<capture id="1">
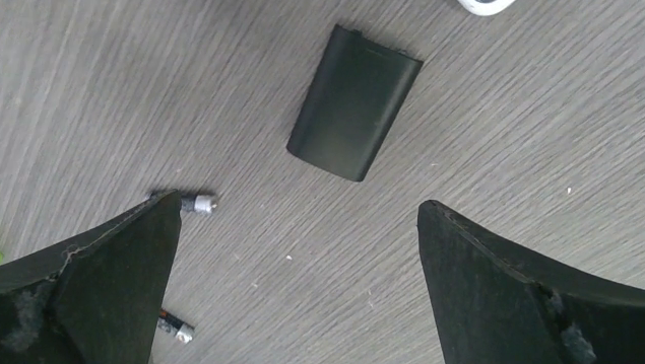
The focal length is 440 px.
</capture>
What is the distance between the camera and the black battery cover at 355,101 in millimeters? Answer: 186
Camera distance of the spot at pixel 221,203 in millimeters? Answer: 240
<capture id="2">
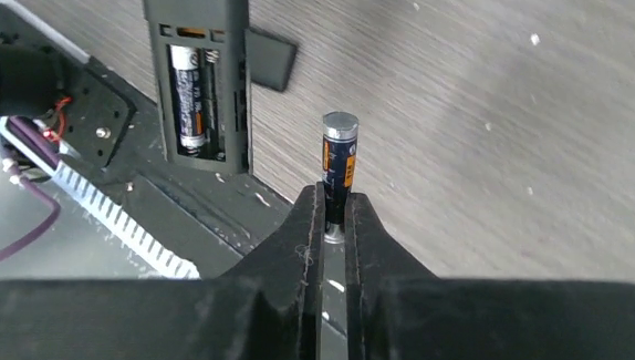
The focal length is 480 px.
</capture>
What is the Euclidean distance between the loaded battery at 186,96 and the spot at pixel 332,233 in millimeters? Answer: 85
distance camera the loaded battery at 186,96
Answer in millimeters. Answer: 184
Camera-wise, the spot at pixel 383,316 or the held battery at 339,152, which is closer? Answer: spot at pixel 383,316
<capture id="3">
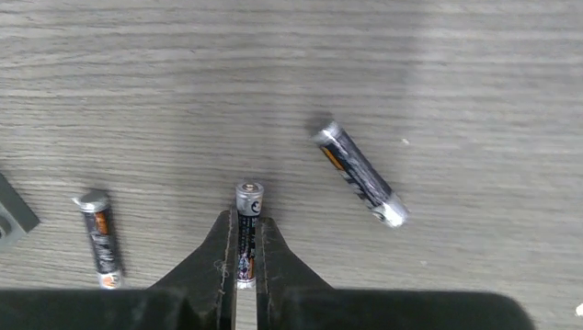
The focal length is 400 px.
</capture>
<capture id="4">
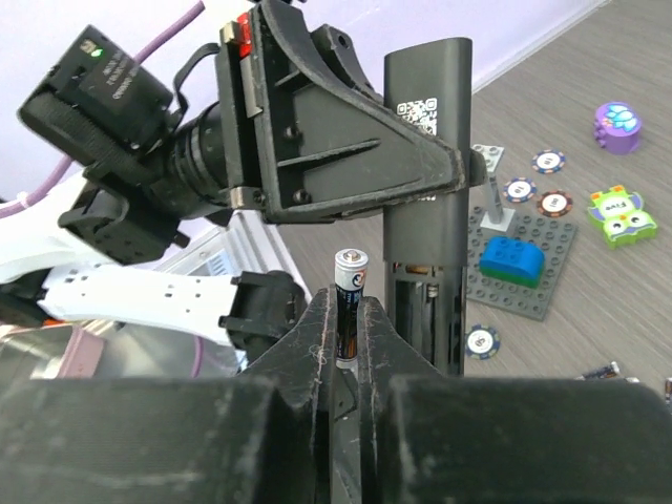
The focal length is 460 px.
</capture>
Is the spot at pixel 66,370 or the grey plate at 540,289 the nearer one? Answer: grey plate at 540,289
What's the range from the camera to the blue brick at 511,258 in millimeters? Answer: 473
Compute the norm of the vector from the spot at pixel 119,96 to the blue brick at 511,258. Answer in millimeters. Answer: 390
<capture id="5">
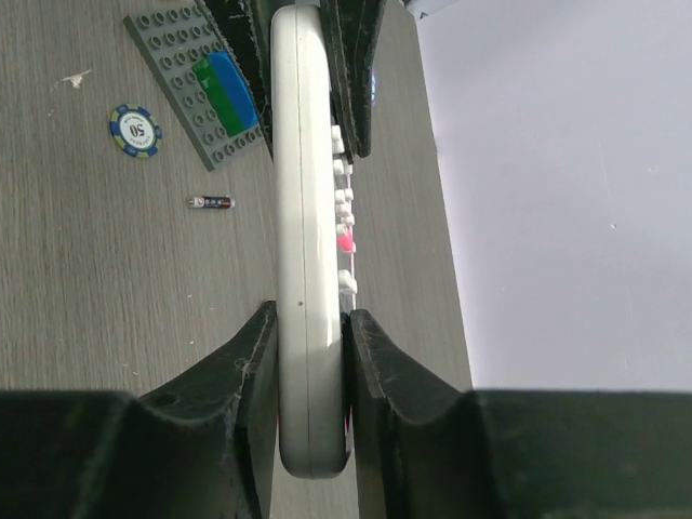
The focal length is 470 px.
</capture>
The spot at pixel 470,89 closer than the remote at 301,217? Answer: no
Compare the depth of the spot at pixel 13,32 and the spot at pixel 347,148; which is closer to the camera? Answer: spot at pixel 347,148
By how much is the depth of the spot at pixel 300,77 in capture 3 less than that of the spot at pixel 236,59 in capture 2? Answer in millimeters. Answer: 43
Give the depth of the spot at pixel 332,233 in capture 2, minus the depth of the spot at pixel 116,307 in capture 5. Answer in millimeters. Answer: -161
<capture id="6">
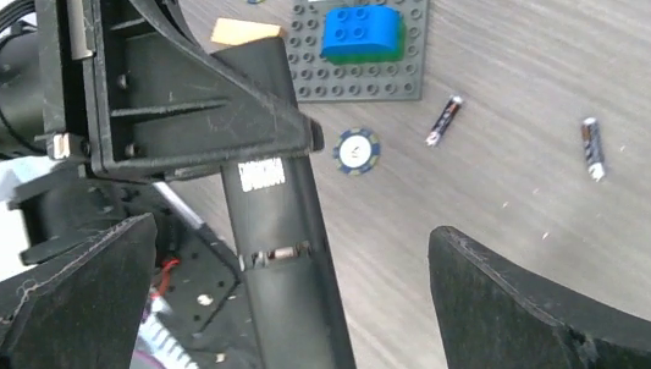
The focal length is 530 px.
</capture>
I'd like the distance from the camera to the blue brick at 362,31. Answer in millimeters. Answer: 406
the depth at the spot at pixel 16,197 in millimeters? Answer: 389
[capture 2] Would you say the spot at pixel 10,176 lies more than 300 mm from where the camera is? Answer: yes
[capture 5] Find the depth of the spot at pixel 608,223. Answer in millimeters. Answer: 692
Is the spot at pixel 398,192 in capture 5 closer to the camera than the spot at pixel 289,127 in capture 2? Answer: no
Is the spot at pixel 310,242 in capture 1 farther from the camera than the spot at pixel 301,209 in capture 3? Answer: yes
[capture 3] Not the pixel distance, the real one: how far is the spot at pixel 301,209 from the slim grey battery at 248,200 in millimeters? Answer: 21
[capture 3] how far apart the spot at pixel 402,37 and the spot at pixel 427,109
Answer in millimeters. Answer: 24
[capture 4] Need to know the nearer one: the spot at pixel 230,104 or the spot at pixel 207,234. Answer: spot at pixel 230,104
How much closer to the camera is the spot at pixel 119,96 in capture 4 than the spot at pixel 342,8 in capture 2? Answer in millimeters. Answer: 98
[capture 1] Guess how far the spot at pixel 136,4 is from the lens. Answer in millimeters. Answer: 189
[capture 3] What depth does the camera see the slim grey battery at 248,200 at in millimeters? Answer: 137
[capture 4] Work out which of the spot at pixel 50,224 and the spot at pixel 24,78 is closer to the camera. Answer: spot at pixel 50,224
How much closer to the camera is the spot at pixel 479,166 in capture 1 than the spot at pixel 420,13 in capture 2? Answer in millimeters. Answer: 115
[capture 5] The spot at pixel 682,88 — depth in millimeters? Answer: 645
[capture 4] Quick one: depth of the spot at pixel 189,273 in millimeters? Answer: 751
